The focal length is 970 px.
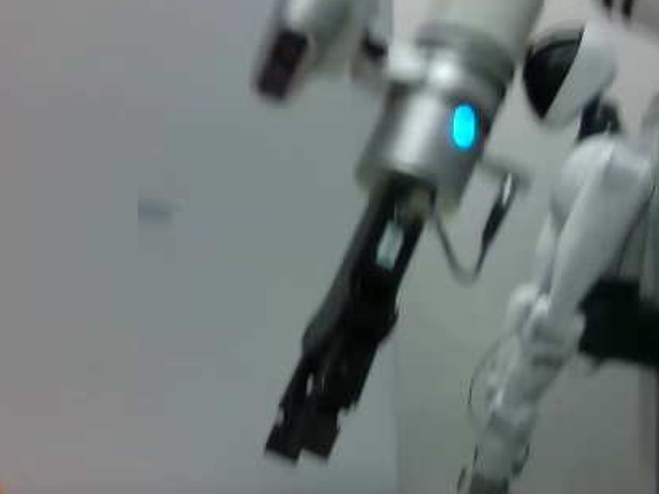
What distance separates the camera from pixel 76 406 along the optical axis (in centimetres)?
83.1

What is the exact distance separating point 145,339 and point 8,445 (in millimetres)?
156

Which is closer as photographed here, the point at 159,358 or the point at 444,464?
the point at 159,358

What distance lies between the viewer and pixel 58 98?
0.845 meters

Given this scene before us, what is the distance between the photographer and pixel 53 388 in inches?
32.81

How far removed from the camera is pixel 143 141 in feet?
2.741

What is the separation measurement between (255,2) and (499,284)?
1.744 meters

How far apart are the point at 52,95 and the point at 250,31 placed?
0.599 ft

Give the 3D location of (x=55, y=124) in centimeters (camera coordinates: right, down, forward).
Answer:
(-23.9, -10.7, 84.5)

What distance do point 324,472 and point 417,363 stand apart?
170.9 cm

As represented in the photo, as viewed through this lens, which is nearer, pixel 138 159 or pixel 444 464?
pixel 138 159

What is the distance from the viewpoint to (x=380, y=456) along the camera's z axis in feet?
2.629

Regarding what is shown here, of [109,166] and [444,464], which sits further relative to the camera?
[444,464]

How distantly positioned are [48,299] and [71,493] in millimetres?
170

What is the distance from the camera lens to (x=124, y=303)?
0.830 meters

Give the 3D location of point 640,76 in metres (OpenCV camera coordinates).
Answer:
(0.738, -0.406, 2.440)

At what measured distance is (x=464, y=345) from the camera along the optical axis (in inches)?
97.94

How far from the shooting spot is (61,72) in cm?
84.6

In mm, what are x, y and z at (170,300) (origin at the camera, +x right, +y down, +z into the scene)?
(-135, 46, 826)

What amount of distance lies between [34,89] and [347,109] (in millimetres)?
275

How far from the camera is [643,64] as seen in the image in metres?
2.437
